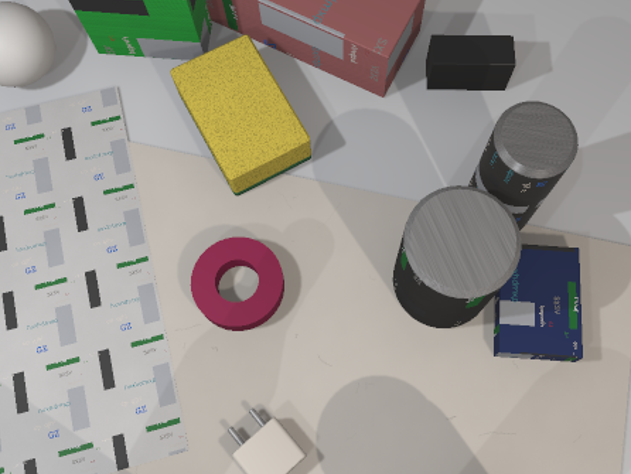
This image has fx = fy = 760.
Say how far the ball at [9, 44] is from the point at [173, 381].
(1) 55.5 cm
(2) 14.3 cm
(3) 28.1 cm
3
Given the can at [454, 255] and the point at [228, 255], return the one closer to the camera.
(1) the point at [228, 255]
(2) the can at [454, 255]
2
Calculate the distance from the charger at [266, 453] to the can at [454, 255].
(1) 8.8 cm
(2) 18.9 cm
2
